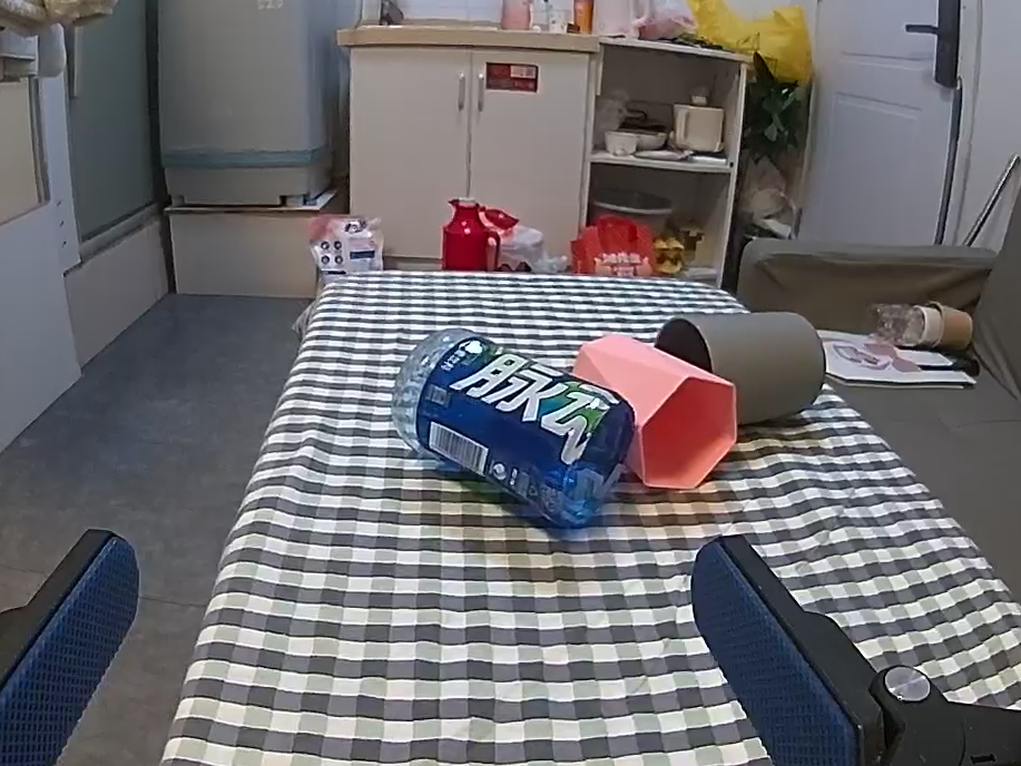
(1) If you stood opposite the camera facing the lens, which side is the grey cylindrical cup at 774,359 on, right or left?
Solution: Left.
(2) If a vertical line is drawn on the image halfway between the blue labelled bottle at 483,409 and the grey cylindrical cup at 774,359, is the blue labelled bottle at 483,409 to its right or left?
Solution: Left.
(3) Is more or less of the pink hexagonal cup at 681,404 found on the photo's left half than on its right half?
Solution: Less.
(4) Which direction, left or right, should a viewer glance to move from the pink hexagonal cup at 681,404 over to the blue labelled bottle at 483,409 in this picture?
Solution: Left.
